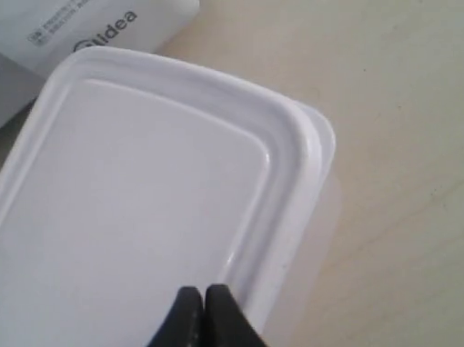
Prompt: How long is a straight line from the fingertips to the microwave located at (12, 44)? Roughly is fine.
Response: about 15cm

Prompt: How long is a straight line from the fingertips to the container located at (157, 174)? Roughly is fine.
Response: about 6cm

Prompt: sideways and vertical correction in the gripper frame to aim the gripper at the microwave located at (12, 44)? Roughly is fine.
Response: 8cm to the left, then 7cm up

